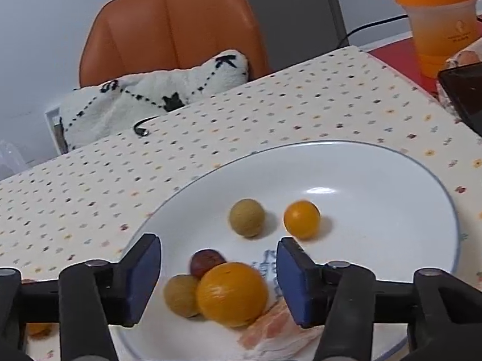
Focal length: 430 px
- the small orange fruit at pixel (x=231, y=294) z distance from camera (mm): 220
- the plate camera depth (mm): 252
- direct distance the plate at pixel (x=389, y=218)–the small orange fruit at pixel (x=231, y=294) (mm): 112
- the small orange fruit at pixel (x=231, y=294) width, estimated (mm): 39
